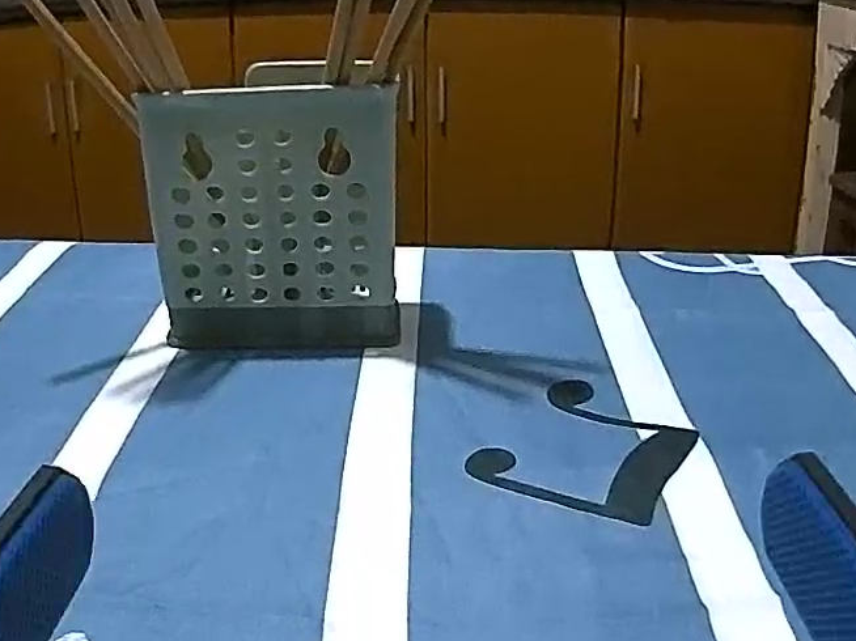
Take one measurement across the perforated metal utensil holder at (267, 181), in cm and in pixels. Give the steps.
Actual size ≈ 12.9 cm
Edge pixels: (150, 209), (395, 205)
Size in pixels = √((395 - 150)² + (209 - 205)²) = 245 px
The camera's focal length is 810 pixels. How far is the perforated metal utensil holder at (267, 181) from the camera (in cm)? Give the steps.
Depth = focal length × actual size / size in pixels = 810 × 12.9 / 245 = 42.6 cm
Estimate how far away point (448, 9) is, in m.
1.503
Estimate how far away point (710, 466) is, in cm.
33.5
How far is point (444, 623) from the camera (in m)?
0.253
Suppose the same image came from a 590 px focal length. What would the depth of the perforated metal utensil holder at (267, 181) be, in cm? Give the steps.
Depth = focal length × actual size / size in pixels = 590 × 12.9 / 245 = 31.1 cm
